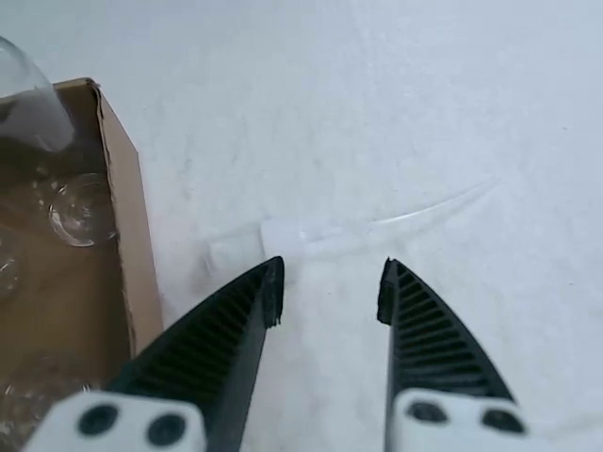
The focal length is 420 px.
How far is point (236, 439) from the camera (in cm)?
9.3
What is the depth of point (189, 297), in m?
0.197
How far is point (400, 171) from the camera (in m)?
0.230
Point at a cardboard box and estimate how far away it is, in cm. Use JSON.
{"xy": [87, 301], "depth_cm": 19.5}
